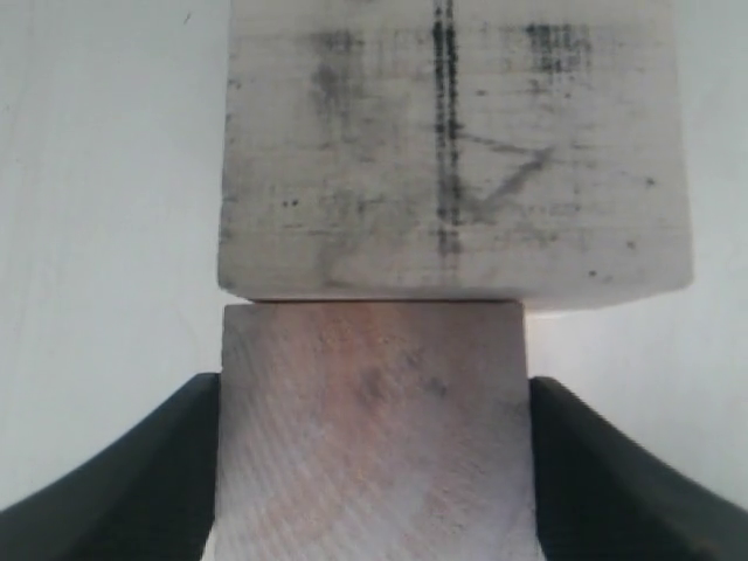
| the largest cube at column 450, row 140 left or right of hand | Right. |
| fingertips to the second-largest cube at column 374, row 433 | 2.1 centimetres. |
